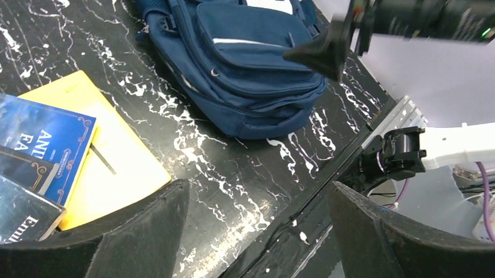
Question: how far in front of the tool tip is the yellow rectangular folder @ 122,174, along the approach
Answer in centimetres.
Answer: Close to 14.6 centimetres.

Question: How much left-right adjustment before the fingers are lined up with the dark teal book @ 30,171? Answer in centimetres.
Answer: Roughly 27.7 centimetres left for the dark teal book @ 30,171.

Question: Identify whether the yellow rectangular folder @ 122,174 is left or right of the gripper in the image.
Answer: Left, that's it.

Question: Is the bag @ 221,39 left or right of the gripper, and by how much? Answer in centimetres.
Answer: Estimate: 6.4 centimetres left.

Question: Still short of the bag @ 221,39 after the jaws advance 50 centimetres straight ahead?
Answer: No.

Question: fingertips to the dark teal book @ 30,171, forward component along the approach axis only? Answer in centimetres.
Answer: Roughly 10.9 centimetres ahead of the tips.

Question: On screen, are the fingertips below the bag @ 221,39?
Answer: Yes.

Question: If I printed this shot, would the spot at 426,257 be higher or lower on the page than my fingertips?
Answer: In the shot, the spot at 426,257 appears lower than the fingertips.

